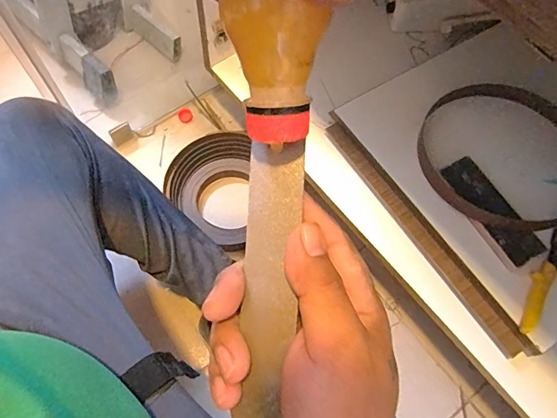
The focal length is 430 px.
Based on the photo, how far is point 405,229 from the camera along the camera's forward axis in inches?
26.66

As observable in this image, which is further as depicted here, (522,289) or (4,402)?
(522,289)

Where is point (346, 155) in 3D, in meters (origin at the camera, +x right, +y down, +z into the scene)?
(0.113, -0.091, 0.726)

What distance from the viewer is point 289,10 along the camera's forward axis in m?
0.17

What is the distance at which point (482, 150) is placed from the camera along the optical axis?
0.70m

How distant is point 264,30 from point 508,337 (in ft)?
1.94

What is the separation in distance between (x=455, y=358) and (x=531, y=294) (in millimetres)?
227

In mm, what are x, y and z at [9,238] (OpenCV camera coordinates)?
(-289, 32, 443)

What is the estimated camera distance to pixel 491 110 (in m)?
0.74

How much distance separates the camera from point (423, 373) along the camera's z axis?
2.485ft

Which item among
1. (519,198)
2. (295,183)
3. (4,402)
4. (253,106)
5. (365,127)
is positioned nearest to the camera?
(253,106)

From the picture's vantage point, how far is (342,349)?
7.09 inches

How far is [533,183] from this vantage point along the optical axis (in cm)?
67.1

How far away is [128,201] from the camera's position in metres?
0.57

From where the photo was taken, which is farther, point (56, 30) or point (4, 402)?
point (56, 30)

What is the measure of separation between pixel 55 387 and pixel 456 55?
2.568 feet

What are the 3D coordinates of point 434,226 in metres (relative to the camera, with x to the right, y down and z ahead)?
(0.233, 0.027, 0.658)

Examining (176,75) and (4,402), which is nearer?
(4,402)

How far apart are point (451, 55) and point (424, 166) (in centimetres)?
24.0

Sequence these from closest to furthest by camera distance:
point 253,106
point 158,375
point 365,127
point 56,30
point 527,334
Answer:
1. point 253,106
2. point 158,375
3. point 527,334
4. point 365,127
5. point 56,30

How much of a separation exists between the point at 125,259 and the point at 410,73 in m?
0.61

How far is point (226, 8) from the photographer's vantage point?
17.3 centimetres

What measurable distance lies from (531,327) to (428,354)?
0.724ft
